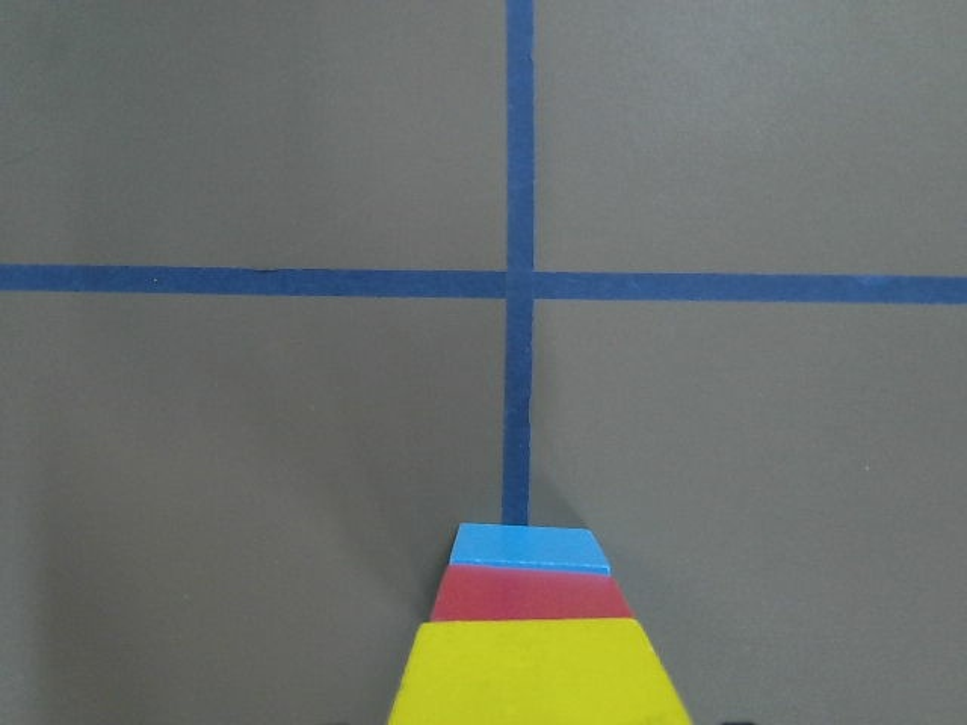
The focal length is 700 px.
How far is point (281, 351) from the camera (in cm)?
26.2
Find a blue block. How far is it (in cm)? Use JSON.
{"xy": [568, 542], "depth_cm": 23.5}
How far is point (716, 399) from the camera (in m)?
0.256
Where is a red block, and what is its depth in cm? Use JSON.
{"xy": [475, 592], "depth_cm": 19.0}
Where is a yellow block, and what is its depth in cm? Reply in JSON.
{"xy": [525, 671], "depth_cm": 14.5}
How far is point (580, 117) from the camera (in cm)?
25.8
